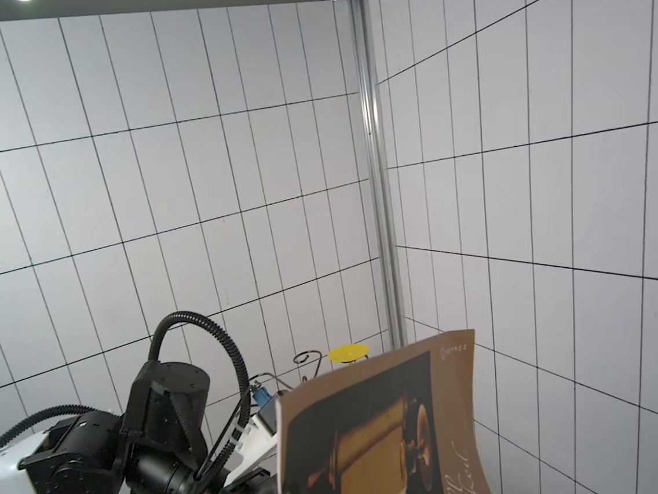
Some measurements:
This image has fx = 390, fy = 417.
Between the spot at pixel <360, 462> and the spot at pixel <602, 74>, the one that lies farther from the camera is the spot at pixel <602, 74>.
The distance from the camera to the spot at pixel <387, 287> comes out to 92.9 cm.
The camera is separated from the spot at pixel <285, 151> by 79.7 cm.
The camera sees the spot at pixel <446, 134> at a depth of 72.4 cm.
